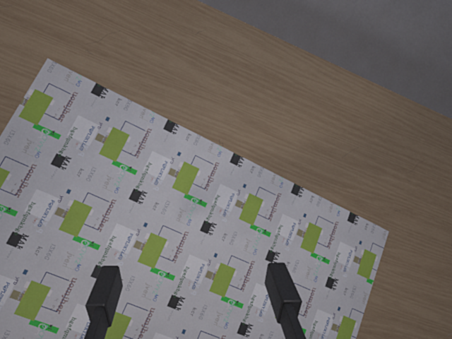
- Give the up/down error between the gripper's forward axis and the spot at pixel (x=42, y=32), measured in the wrist camera view. I need it in centimeters. Number only. Use signs: + is up.
= +11.6
- how far from the sheet of paper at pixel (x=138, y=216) are the gripper tips right now
I need it in centimeters. Number only.
= 6.1
- Looking at the image, how far left or right of the fingertips is the spot at pixel (x=232, y=261) in centimeters? Number only. Count left as positive.
= -2.9
